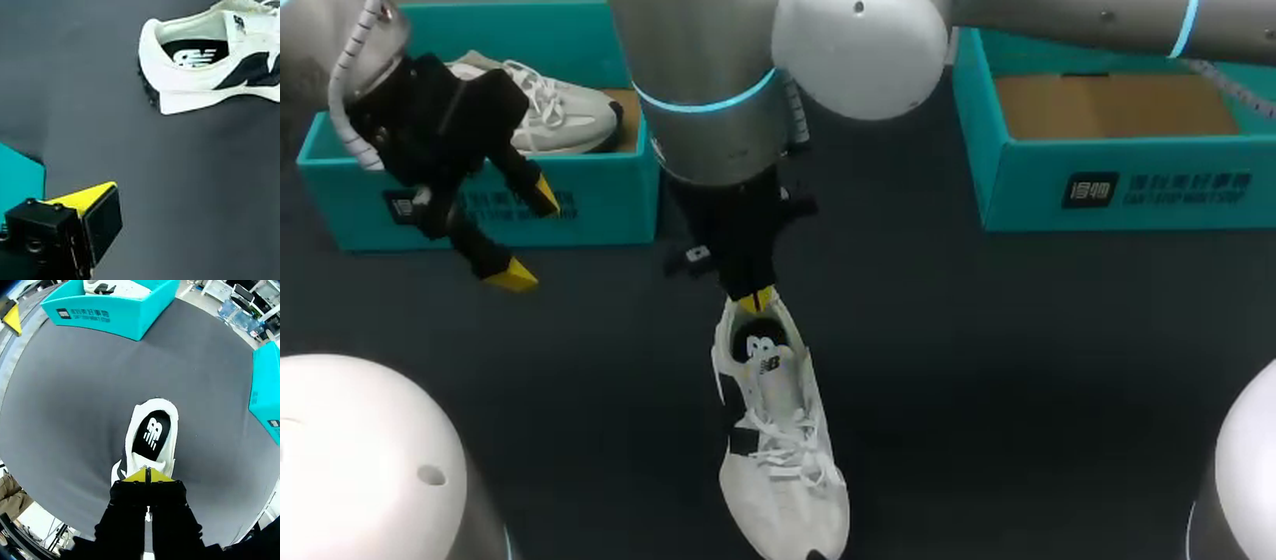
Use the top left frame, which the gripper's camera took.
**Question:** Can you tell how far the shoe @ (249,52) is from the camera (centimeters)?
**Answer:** Roughly 28.1 centimeters.

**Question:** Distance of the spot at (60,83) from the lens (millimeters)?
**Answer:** Roughly 415 millimeters.

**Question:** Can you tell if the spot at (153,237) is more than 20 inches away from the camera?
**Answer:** No.

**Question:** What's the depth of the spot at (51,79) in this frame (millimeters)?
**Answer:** Roughly 421 millimeters.

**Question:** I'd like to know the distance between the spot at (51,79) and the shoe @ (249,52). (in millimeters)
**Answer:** Roughly 290 millimeters.

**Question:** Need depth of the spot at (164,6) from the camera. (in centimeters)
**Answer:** Roughly 42.7 centimeters.

